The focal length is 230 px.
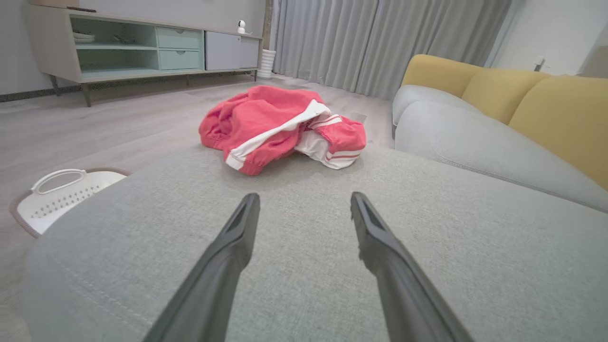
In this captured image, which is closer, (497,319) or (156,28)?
(497,319)

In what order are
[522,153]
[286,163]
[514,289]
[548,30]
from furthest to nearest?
1. [548,30]
2. [522,153]
3. [286,163]
4. [514,289]

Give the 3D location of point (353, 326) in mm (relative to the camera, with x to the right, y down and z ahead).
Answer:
(36, 106, 168)

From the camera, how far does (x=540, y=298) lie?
0.648ft

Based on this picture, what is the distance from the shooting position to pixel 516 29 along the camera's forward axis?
2.334m

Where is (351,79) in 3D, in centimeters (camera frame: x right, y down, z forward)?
(73.2, -159.1, 357.4)

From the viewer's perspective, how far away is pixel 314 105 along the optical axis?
320 mm

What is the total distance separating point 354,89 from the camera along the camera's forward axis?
142.79 inches

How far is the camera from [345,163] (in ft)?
1.141

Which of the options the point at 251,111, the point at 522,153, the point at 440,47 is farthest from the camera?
the point at 440,47

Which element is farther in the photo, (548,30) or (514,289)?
(548,30)

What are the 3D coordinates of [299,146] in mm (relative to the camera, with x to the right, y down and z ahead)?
(-8, -53, 344)

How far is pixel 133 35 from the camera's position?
5.188 ft

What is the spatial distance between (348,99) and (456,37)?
5.451 ft

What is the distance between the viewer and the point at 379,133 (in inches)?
75.46

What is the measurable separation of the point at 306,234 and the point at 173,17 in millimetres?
2576

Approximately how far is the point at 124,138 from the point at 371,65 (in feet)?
10.954

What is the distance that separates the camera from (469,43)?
9.654 feet

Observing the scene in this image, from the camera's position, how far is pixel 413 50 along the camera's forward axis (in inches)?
125.04

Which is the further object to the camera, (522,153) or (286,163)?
(522,153)

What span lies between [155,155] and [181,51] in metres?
1.237

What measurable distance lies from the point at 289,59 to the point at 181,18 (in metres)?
1.983

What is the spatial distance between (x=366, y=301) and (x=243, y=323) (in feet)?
0.311
